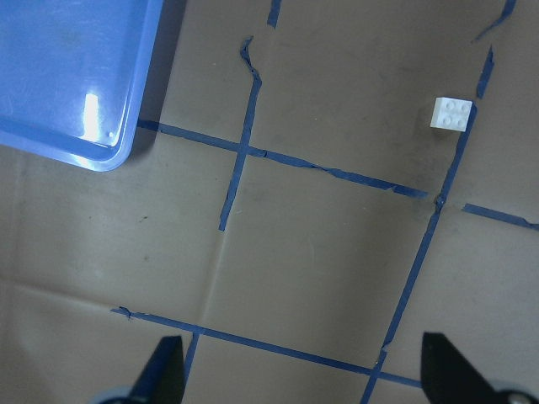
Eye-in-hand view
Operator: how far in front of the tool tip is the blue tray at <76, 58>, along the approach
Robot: Estimated 11.4 inches.
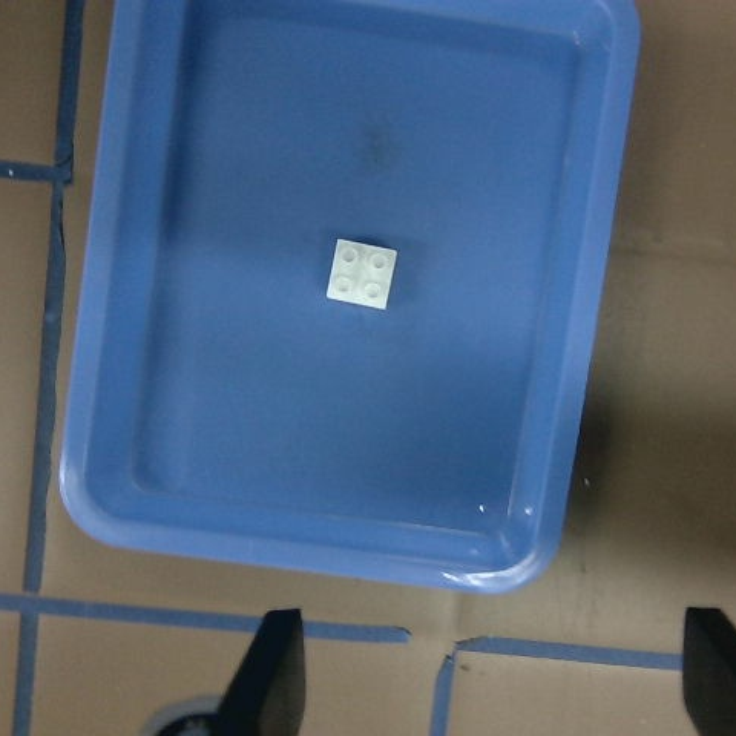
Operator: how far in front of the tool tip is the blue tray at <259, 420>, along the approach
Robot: Estimated 9.5 inches.
